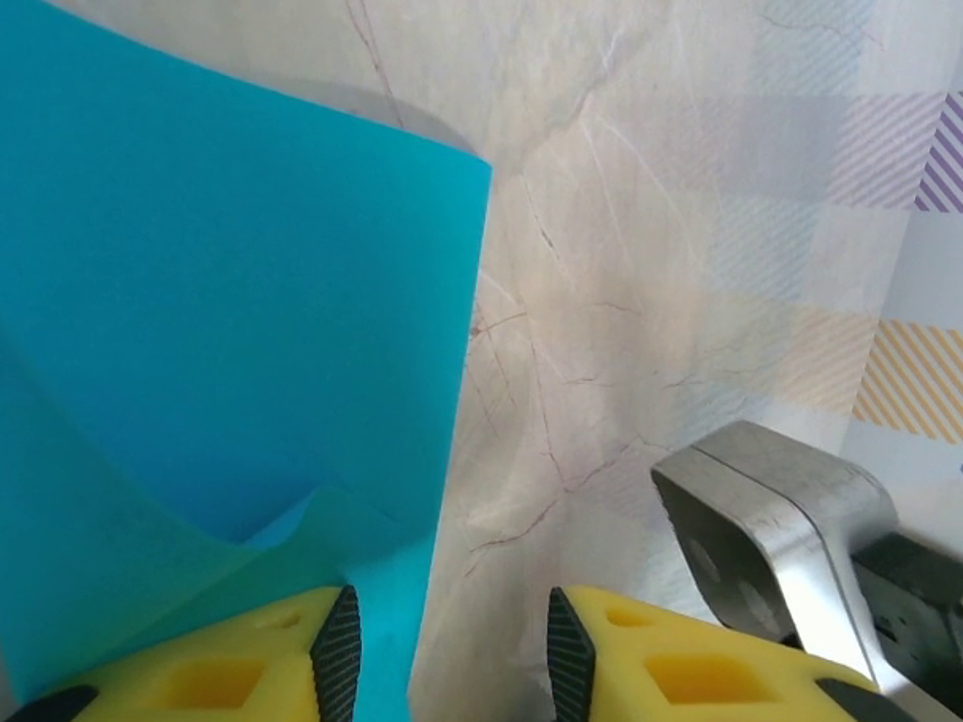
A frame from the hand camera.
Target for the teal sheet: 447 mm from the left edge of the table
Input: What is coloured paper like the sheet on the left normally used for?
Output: Crafts, such as folding and cutting
Input: Lining up with the paper at (186, 318) — what's the left/right and up/down move for the gripper?
Output: 2.8 centimeters left and 5.0 centimeters up
Input: Estimate depth: the paper at (186, 318).
Output: 6.5 centimeters
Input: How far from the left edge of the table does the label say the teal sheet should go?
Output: The label says it should go 447 mm from the left edge.
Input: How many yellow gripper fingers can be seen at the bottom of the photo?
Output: There are two yellow gripper fingers.
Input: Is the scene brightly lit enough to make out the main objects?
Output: Yes, it is well lit
